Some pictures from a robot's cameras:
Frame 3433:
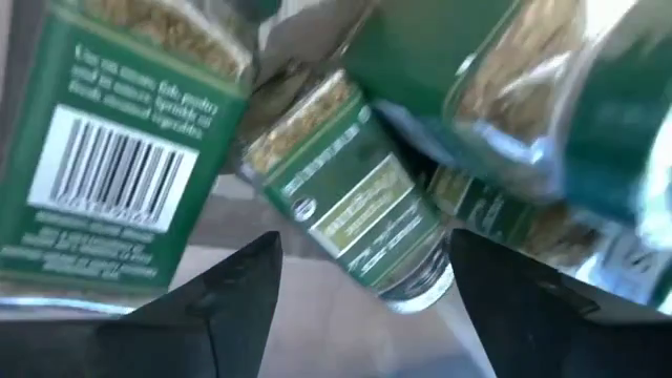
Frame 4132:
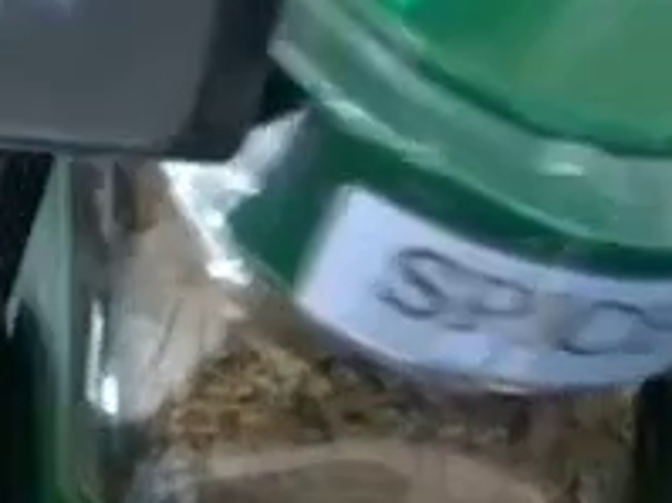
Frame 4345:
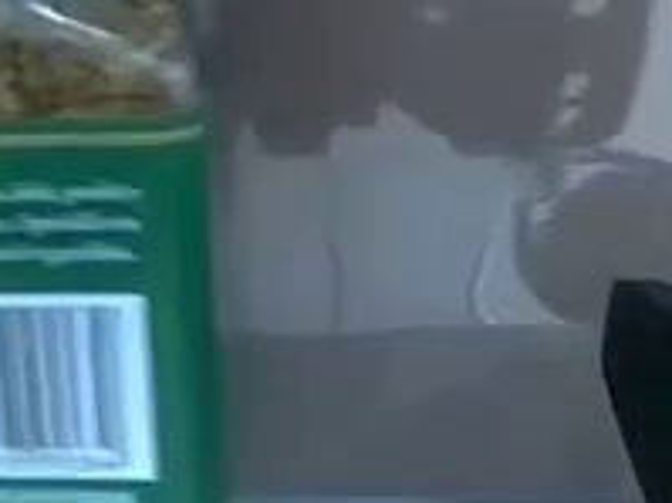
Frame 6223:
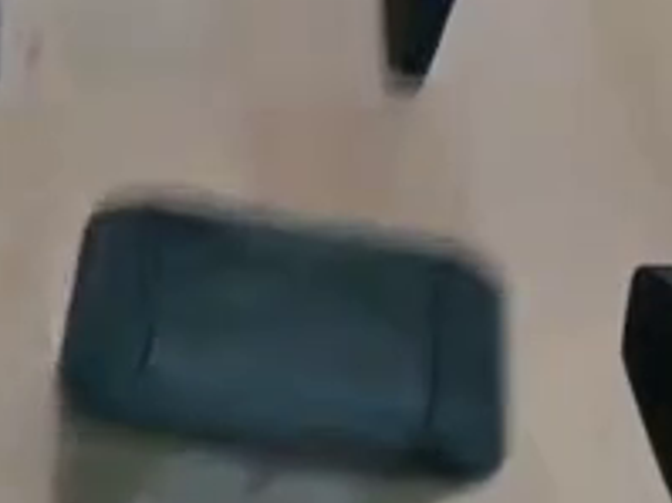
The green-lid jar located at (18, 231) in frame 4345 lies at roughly 12 cm from the camera.
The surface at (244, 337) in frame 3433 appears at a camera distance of 7 cm.
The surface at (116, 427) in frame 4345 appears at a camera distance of 13 cm.
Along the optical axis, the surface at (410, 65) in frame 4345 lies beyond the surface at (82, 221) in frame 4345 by 4 cm.
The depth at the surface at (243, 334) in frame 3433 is 7 cm.
